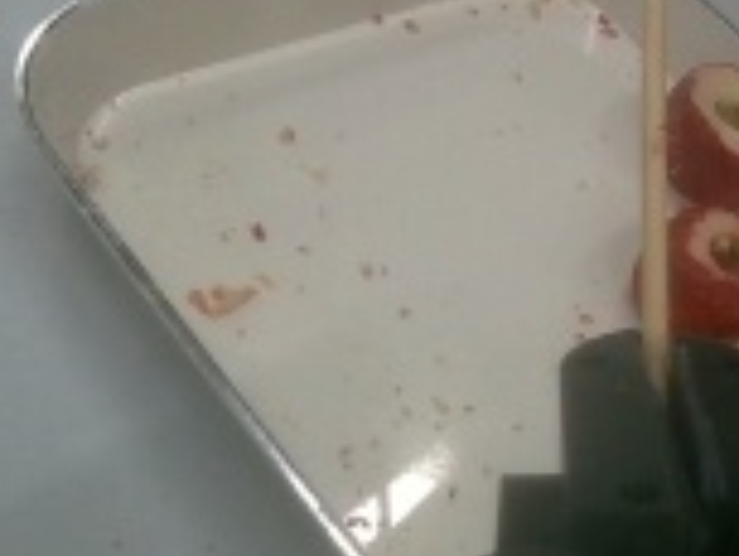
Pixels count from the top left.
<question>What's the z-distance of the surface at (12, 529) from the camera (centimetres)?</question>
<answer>15.4 cm.</answer>
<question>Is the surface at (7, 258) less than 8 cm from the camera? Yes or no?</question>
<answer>No.</answer>
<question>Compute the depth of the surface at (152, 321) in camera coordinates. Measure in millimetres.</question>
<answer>180 mm.</answer>
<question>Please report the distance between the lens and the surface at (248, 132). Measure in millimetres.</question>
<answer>206 mm.</answer>
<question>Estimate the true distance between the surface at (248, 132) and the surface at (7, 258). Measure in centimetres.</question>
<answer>4.9 cm.</answer>
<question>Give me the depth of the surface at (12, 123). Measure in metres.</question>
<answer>0.201 m.</answer>
